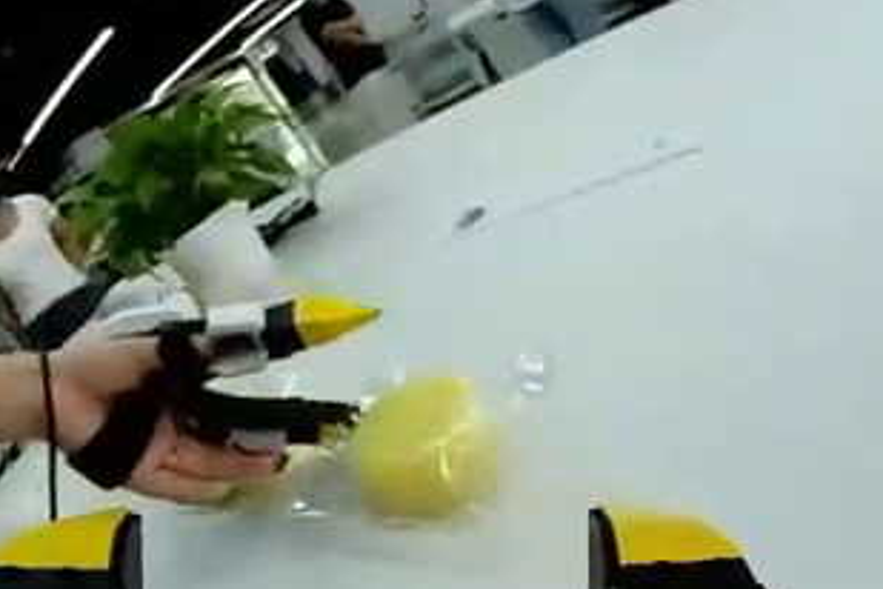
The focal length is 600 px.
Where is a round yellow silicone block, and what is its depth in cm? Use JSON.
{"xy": [427, 441], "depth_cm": 28.8}
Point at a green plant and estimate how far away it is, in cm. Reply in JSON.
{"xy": [192, 155], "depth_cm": 85.2}
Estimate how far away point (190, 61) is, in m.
5.223
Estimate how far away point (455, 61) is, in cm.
340.8
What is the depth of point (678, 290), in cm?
32.0
